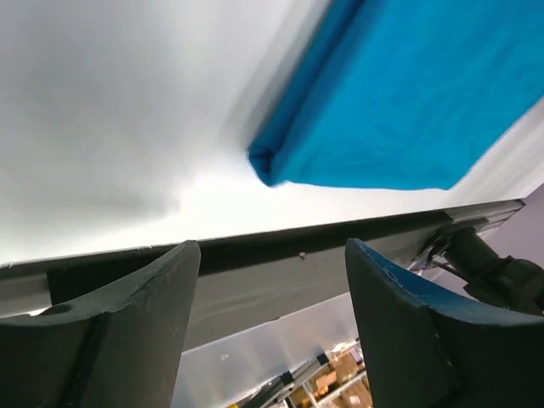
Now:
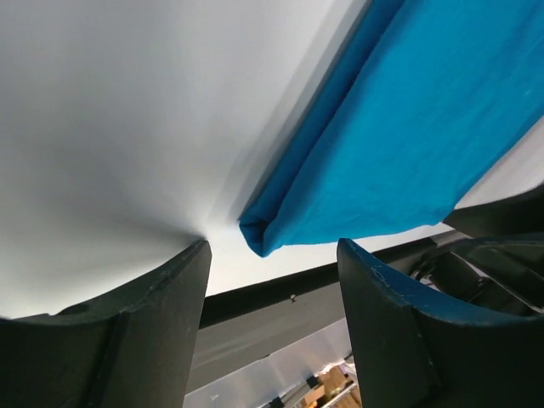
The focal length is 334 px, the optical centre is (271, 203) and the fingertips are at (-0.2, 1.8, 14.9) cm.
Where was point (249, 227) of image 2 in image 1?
[257, 158]
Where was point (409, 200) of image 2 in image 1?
[419, 151]
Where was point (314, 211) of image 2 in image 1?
[321, 148]
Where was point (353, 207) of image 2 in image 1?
[361, 151]
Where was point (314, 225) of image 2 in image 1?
[322, 163]
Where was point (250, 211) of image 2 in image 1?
[258, 141]
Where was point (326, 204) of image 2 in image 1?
[333, 143]
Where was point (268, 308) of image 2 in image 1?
[277, 262]
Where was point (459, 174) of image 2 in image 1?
[472, 130]
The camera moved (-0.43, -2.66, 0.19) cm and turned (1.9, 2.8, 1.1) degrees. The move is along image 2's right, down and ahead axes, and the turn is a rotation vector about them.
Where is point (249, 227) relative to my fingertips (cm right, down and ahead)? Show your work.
Same point in image 1: (257, 158)
Lens distortion: small
Corrected for the turn = (257, 158) rotated by (-1.9, -2.8, -1.1) degrees = (240, 170)
Parallax in y = 170 - 227 = -57 px
Pixels from centre = 170 - 203 = -33 px
Depth = (focal length * move down - pixels from centre * move ahead) / parallax = (334 * (-2.66) - (-33) * 0.19) / (-57) = (-888.44 - (-6.27)) / (-57) = -882.17 / (-57) = 15.5 cm
Right of the camera = (x - centre x) * depth / focal length = (249 - 271) * 15.5 / 334 = -1.0 cm
Down from the camera = (y - centre y) * depth / focal length = (227 - 203) * 15.5 / 334 = 1.1 cm
From the fingertips = (right, down, depth) - fingertips = (-1.0, 1.1, 15.5) - (-0.2, 1.8, 14.9) = (-0.8, -0.7, 0.6) cm
Would closing now pinch that exact spot? maybe
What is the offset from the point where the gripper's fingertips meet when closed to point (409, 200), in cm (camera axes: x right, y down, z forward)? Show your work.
Same point in image 1: (419, 151)
Lens distortion: small
Corrected for the turn = (419, 151) rotated by (-1.9, -2.8, -1.1) degrees = (398, 161)
Parallax in y = 161 - 200 = -39 px
Pixels from centre = 161 - 203 = -42 px
Depth = (focal length * move down - pixels from centre * move ahead) / parallax = (334 * (-2.66) - (-42) * 0.19) / (-39) = (-888.44 - (-7.98)) / (-39) = -880.46 / (-39) = 22.6 cm
Right of the camera = (x - centre x) * depth / focal length = (409 - 271) * 22.6 / 334 = 9.3 cm
Down from the camera = (y - centre y) * depth / focal length = (200 - 203) * 22.6 / 334 = -0.2 cm
From the fingertips = (right, down, depth) - fingertips = (9.3, -0.2, 22.6) - (-0.2, 1.8, 14.9) = (9.5, -2.0, 7.7) cm
Would closing now pinch that exact spot? no
